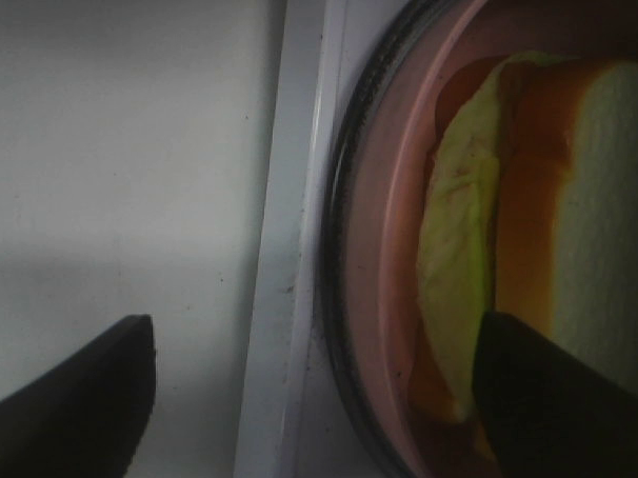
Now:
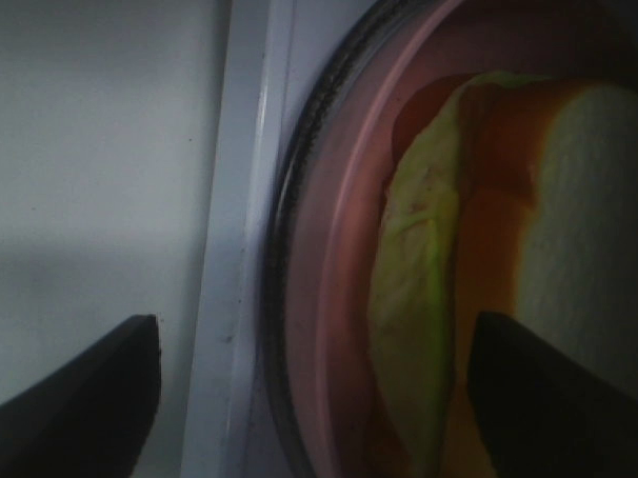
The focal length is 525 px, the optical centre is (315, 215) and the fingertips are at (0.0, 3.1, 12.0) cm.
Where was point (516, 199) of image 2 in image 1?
[552, 161]
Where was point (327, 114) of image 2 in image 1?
[378, 89]
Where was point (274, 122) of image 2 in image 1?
[330, 98]
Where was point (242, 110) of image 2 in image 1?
[299, 89]
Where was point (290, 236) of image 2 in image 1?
[347, 197]
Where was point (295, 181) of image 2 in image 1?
[350, 149]
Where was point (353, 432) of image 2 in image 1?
[400, 376]
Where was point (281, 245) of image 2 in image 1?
[339, 205]
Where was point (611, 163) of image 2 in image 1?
out of view
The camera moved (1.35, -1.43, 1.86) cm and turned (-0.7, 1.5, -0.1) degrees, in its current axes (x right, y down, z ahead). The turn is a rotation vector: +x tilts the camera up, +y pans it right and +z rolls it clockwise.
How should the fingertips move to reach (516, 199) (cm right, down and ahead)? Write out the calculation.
Same point in image 1: (552, 161)
Lens distortion: small
Corrected for the turn = (552, 161) rotated by (0.7, -1.5, 0.1) degrees = (536, 156)
Disparity in y = 156 − 199 = -43 px
Pixels from centre = 156 − 215 = -59 px
Depth = (focal length × move down − pixels from centre × move ahead) / disparity = (525 × (-1.43) − (-59) × 1.86) / (-43) = (-750.75 − (-109.74)) / (-43) = -641.01 / (-43) = 14.9 cm
Right of the camera = (x − centre x) × depth / focal length = (516 − 315) × 14.9 / 525 = 5.7 cm
Down from the camera = (y − centre y) × depth / focal length = (199 − 215) × 14.9 / 525 = -0.5 cm
From the fingertips = (right, down, depth) − fingertips = (5.7, -0.5, 14.9) − (0.0, 3.1, 12.0) = (5.7, -3.6, 2.9) cm
Is that point where the fingertips would close? no
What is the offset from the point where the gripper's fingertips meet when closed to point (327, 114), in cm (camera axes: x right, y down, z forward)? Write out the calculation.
Same point in image 1: (378, 89)
Lens distortion: small
Corrected for the turn = (378, 89) rotated by (0.7, -1.5, 0.1) degrees = (364, 83)
Disparity in x = 364 − 327 = 37 px
Pixels from centre = 364 − 315 = 49 px
Depth = (focal length × move right − pixels from centre × move ahead) / disparity = (525 × 1.35 − 49 × 1.86) / 37 = (708.75 − 91.14) / 37 = 617.61 / 37 = 16.7 cm
Right of the camera = (x − centre x) × depth / focal length = (327 − 315) × 16.7 / 525 = 0.4 cm
Down from the camera = (y − centre y) × depth / focal length = (114 − 215) × 16.7 / 525 = -3.2 cm
From the fingertips = (right, down, depth) − fingertips = (0.4, -3.2, 16.7) − (0.0, 3.1, 12.0) = (0.4, -6.3, 4.7) cm
Is that point where the fingertips would close? no
